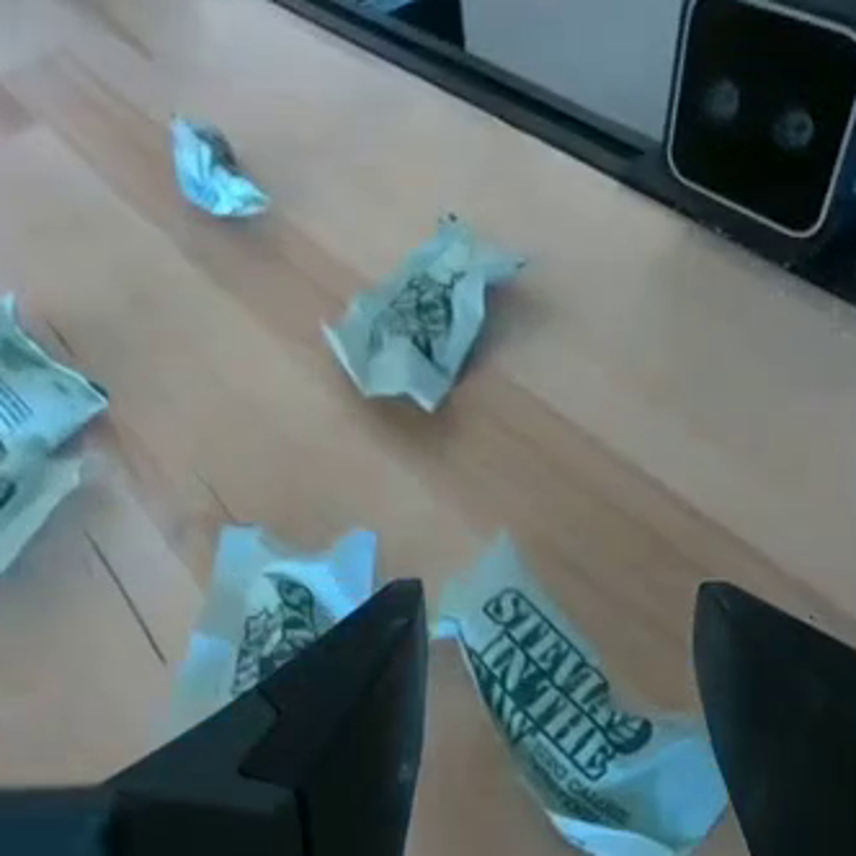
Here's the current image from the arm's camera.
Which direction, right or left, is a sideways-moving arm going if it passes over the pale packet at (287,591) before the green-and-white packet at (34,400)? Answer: Left
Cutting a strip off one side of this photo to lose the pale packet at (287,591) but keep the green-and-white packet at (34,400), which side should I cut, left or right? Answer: Right
